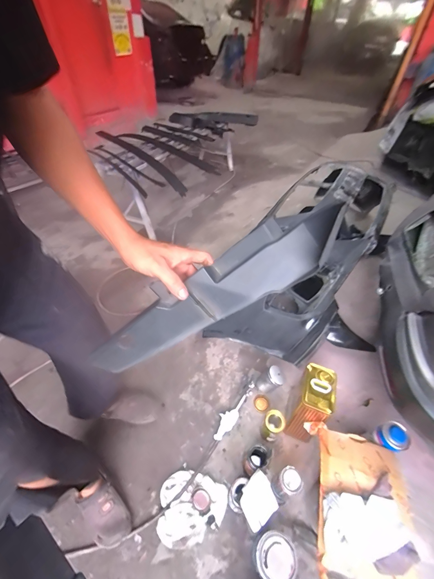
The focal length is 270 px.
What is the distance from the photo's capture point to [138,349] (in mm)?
491

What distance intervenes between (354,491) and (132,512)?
67.0 centimetres

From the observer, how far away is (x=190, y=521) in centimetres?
79.9

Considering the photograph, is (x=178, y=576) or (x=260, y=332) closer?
(x=178, y=576)

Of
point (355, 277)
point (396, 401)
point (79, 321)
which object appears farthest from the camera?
point (355, 277)

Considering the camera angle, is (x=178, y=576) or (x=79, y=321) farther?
(x=178, y=576)

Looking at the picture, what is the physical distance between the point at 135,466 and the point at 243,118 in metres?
2.676

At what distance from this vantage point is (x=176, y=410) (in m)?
1.069

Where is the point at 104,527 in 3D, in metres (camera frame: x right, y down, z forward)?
(-0.331, 0.698, 0.781)

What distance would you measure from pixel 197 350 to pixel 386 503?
82.4 centimetres

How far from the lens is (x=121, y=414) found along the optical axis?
1.024 m

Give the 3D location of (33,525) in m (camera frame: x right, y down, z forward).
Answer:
(-0.309, 0.397, 0.448)

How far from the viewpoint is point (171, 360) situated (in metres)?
1.215

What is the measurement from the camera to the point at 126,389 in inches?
43.16

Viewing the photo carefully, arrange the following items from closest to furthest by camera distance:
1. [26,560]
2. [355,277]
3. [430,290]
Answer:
[26,560]
[430,290]
[355,277]

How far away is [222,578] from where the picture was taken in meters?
0.743

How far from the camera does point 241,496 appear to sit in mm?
760

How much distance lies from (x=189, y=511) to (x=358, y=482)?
19.66 inches

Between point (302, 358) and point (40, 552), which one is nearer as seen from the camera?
point (40, 552)

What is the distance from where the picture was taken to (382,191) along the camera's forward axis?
59.50 inches

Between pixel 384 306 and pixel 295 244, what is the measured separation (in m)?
0.702

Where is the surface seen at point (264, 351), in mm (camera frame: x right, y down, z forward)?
(213, 276, 1181)

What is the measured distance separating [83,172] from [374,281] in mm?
1456
